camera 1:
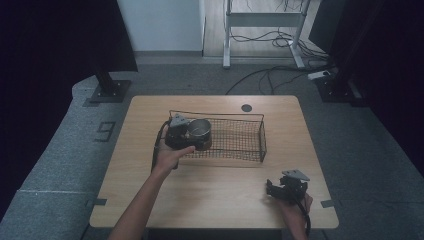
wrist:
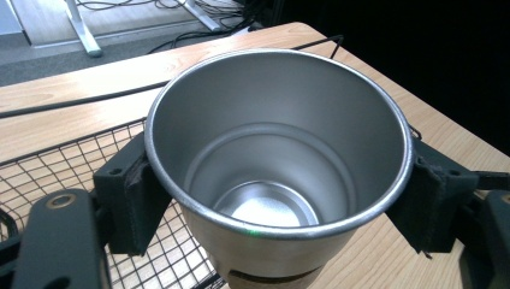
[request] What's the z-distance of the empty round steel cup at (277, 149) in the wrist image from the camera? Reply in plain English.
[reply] The empty round steel cup at (277, 149) in the wrist image sits about 0.129 metres away.
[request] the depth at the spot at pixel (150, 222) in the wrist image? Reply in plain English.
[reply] 0.081 metres from the camera.
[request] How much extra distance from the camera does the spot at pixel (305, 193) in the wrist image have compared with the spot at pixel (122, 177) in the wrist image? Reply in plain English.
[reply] 0.064 metres farther.
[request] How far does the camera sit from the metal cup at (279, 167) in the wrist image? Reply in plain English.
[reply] The camera is 0.134 metres from the metal cup at (279, 167) in the wrist image.
